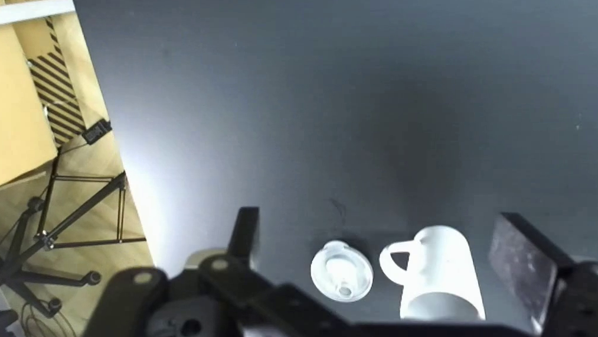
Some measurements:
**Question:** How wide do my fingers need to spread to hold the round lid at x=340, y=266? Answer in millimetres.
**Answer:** I'd estimate 91 mm.

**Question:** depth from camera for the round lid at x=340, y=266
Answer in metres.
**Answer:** 0.609 m, roughly.

